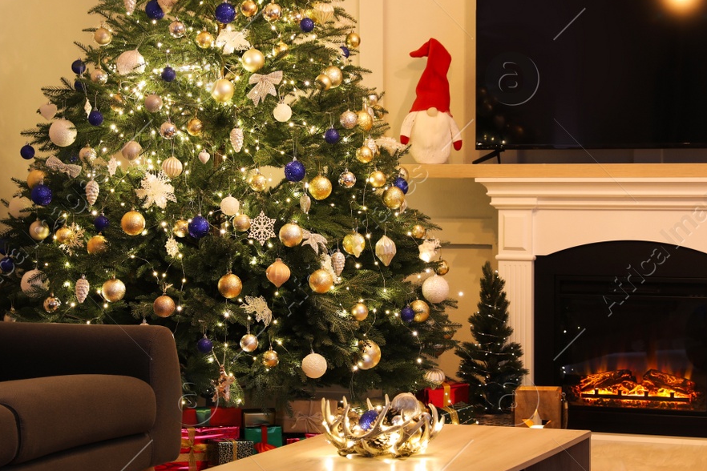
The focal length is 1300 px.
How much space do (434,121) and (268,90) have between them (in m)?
1.29

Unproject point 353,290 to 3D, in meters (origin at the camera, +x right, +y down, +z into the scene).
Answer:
(0.00, 0.20, 4.77)

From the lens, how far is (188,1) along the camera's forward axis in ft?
16.1

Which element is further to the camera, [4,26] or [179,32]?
[4,26]

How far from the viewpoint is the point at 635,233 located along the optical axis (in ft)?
18.8

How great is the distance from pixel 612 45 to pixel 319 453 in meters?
3.14

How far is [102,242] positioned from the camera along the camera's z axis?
4.70 m

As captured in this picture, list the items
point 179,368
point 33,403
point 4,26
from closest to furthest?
1. point 33,403
2. point 179,368
3. point 4,26

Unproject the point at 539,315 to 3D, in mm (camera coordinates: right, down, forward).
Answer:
(844, 361, 5879)

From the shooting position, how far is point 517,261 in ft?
19.2

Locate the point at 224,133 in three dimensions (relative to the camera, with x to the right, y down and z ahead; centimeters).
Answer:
(-48, -38, 485)

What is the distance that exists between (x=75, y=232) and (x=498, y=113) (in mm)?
2102

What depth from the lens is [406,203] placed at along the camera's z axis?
5.76 m

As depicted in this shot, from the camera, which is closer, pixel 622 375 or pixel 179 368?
pixel 179 368

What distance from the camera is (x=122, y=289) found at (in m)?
4.67

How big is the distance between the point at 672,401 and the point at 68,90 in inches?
115

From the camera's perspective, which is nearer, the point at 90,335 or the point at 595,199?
the point at 90,335

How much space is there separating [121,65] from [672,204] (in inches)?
96.5

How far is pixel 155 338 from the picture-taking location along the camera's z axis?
4014 millimetres

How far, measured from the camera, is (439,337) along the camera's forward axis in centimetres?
510

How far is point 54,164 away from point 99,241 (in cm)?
45

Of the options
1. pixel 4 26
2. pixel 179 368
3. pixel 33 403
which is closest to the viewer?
pixel 33 403

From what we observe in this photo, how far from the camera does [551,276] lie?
231 inches
